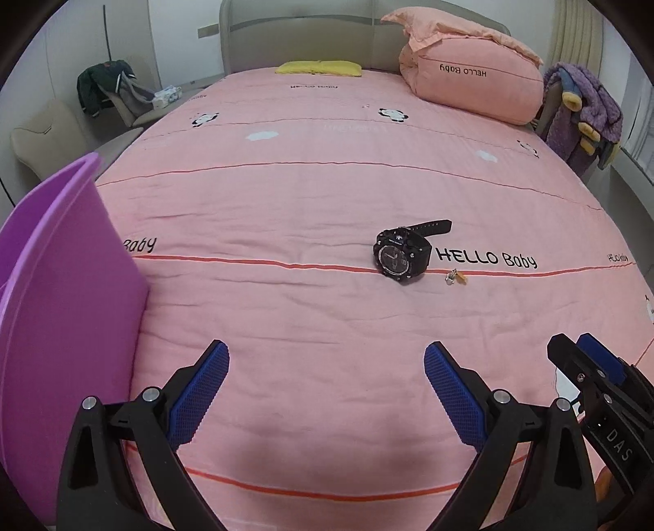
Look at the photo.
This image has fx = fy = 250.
**Question:** How far is the spot at x=281, y=346 from where the picture was taken?
a. 38.8 cm
b. 23.4 cm
**Answer:** b

**Question:** Farther one, the black wristwatch at x=402, y=254 or the yellow pillow at x=319, y=66?
a. the black wristwatch
b. the yellow pillow
**Answer:** b

**Question:** Can you tell how far the spot at x=295, y=365 is from the camera?
a. 10.2 cm
b. 22.2 cm
c. 48.3 cm
**Answer:** b

**Question:** Give me the depth of the spot at x=284, y=239.
a. 31.7 cm
b. 64.3 cm
c. 15.6 cm
**Answer:** a

**Question:** which of the spot at x=359, y=341 and the spot at x=464, y=427 does the camera see from farther away
a. the spot at x=464, y=427
b. the spot at x=359, y=341
**Answer:** b

**Question:** Less than 5 cm between the lens and the spot at x=442, y=372?
a. Yes
b. No
**Answer:** b

**Question:** Checking: how far is the spot at x=351, y=412 from my camera right now?
a. 6.5 cm
b. 11.2 cm
c. 19.5 cm
**Answer:** c

